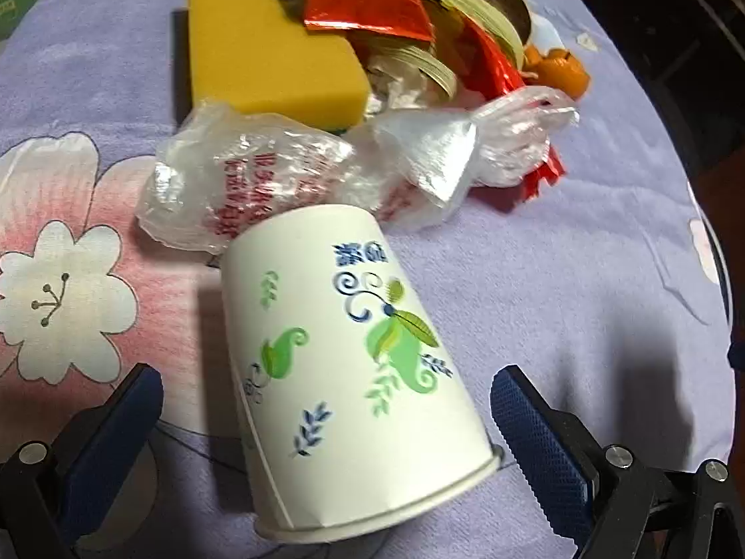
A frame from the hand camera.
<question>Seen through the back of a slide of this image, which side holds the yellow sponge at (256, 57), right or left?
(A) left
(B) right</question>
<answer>B</answer>
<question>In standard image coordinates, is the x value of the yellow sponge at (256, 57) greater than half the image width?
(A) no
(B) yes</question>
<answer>A</answer>
